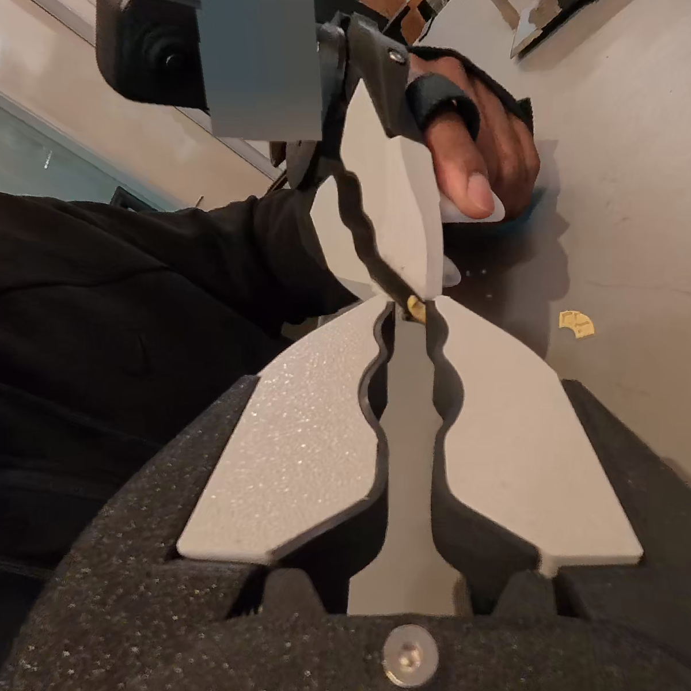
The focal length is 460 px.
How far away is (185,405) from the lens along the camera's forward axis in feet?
1.07

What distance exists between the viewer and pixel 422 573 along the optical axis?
0.615 ft

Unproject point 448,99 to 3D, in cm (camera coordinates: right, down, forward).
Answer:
(3.9, -9.0, 16.3)

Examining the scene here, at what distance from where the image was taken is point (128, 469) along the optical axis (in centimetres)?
28.7

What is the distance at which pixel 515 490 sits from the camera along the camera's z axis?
7.0 centimetres

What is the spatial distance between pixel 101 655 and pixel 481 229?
271 millimetres

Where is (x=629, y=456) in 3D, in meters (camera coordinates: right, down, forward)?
(0.048, 0.019, 0.073)

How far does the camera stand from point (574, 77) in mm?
275

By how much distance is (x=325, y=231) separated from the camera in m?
0.20

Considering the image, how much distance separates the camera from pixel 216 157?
3.21 meters

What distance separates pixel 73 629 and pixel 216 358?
0.31 meters

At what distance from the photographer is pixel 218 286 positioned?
17.17 inches

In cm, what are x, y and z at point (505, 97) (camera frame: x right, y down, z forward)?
(8.2, -12.6, 22.2)

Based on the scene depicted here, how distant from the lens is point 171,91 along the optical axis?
20.2 centimetres
